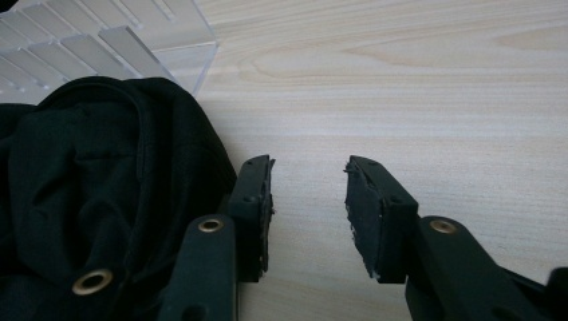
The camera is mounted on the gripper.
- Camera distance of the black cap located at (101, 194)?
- 13.2 centimeters
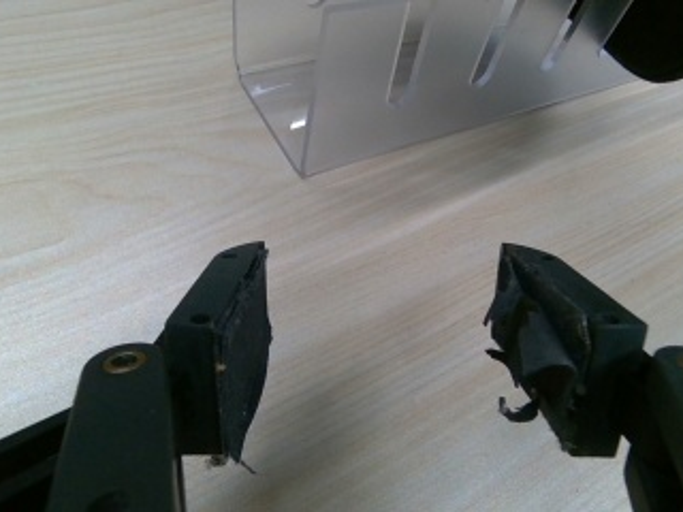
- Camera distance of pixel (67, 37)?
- 20.8 centimeters
